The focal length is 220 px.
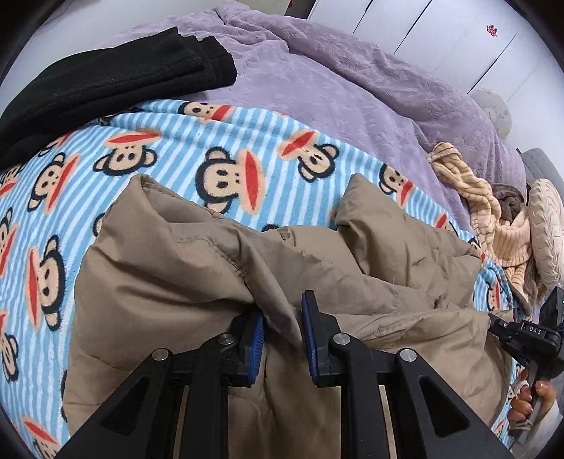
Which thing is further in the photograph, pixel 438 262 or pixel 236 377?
pixel 438 262

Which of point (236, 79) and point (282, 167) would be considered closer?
point (282, 167)

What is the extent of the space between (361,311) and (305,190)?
14.5cm

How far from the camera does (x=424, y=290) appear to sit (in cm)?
17.6

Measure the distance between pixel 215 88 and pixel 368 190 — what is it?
290mm

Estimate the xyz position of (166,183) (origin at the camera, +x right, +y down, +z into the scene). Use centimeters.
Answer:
(-11.3, -5.6, 18.3)

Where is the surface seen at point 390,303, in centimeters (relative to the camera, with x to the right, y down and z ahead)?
(8.0, 4.7, 14.6)

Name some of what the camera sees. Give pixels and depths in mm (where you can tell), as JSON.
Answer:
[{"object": "blue striped monkey-print blanket", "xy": [219, 148], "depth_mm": 217}, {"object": "folded black garment", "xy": [105, 77]}, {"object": "purple quilt", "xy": [352, 88], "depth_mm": 460}, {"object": "round cushion", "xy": [546, 230]}, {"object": "cream striped garment", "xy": [494, 219]}, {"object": "tan padded jacket", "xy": [183, 278], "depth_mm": 99}]

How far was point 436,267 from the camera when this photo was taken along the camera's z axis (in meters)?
0.197

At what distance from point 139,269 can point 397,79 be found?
0.774 meters

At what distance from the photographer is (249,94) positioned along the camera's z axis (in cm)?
29.6

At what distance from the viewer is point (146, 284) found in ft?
0.315

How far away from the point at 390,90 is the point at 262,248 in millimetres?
666

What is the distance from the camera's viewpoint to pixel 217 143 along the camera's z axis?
218 mm

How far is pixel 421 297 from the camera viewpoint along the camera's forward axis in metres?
0.162

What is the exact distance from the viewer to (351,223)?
0.610 ft

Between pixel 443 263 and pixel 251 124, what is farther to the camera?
pixel 251 124

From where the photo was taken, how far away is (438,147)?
0.416 meters
